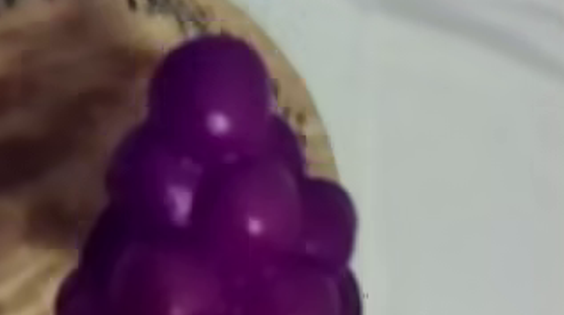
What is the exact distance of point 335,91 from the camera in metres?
0.39

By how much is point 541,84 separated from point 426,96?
0.11 m

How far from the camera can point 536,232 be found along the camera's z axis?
1.526ft

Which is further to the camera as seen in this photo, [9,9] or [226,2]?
[226,2]

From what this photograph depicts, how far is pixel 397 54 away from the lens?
0.41 metres

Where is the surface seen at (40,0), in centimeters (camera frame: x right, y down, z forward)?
(-11.3, -7.6, 30.9)

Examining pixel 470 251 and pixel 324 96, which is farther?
pixel 470 251

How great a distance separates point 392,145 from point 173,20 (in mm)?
149

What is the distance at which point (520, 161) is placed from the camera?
455 mm

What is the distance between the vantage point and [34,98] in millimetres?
313

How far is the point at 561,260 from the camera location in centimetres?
48.0

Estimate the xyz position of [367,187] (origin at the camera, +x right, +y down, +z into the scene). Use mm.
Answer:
(49, 17, 398)

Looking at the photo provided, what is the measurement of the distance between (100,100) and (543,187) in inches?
12.22

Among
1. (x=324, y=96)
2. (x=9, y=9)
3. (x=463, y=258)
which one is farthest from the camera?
(x=463, y=258)

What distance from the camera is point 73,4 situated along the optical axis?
0.32m

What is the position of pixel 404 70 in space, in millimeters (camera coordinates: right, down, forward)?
(73, -52, 408)

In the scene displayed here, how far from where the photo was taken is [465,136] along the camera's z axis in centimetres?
43.1

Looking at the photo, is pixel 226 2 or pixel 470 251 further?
pixel 470 251

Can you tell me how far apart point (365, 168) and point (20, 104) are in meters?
0.20

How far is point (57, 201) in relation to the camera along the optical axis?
0.32 meters

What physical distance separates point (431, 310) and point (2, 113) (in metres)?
0.28

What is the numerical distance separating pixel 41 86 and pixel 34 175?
0.04 m

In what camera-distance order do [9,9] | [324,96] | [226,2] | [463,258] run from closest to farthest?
[9,9]
[226,2]
[324,96]
[463,258]
